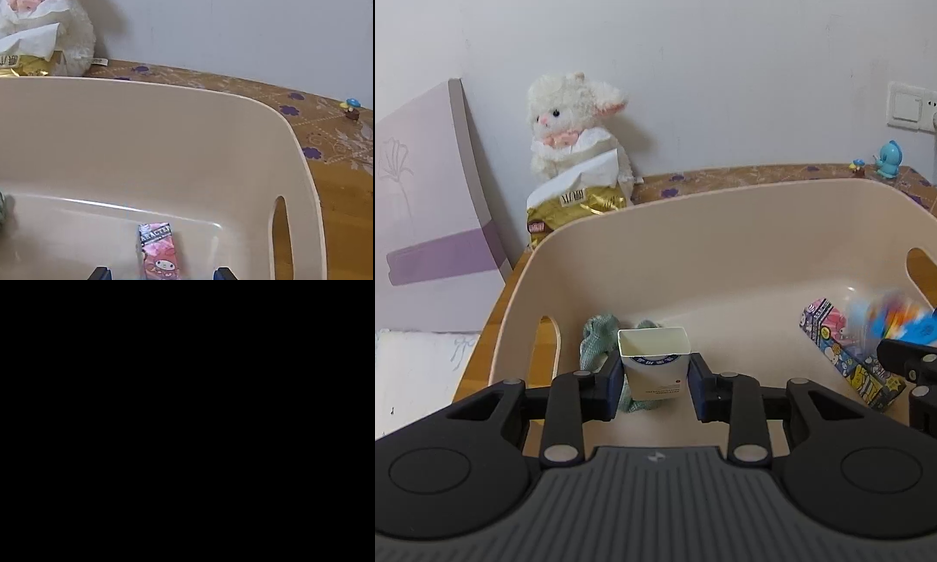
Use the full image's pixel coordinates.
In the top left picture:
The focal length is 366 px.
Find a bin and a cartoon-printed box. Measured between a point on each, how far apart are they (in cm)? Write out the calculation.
Bin: pixel (69, 104), depth ≈ 26.1 cm
Cartoon-printed box: pixel (162, 257), depth ≈ 25.0 cm
Gap across the image ≈ 13.1 cm
Depth gap = 26.1 − 25.0 = 1.1 cm
Total distance = √(gap across the image² + depth gap²) = √(13.1² + 1.1²) = 13.1 cm
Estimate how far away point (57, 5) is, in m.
0.43
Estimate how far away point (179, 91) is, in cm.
24.5
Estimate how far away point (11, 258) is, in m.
0.27
